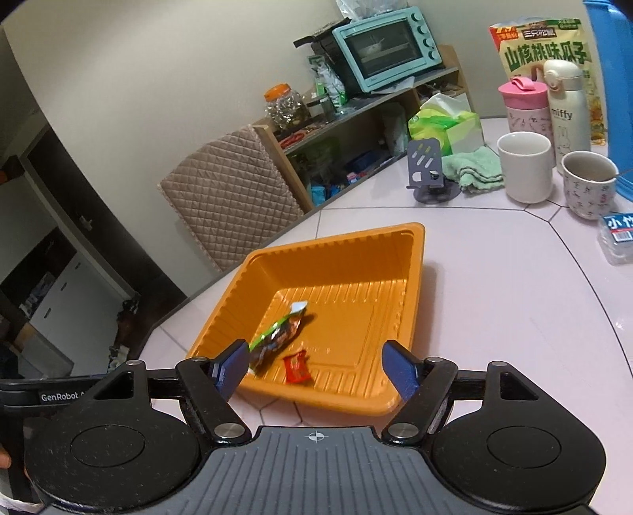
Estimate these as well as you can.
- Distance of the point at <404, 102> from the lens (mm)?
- About 1019 millimetres.
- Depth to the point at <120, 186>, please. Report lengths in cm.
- About 108.7 centimetres.
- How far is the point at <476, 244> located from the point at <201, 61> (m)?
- About 1.265 metres.
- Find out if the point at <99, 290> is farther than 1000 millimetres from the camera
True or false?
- True.
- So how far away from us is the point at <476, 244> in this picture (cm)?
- About 34.4 centimetres.
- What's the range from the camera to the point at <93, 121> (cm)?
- About 89.4 centimetres.
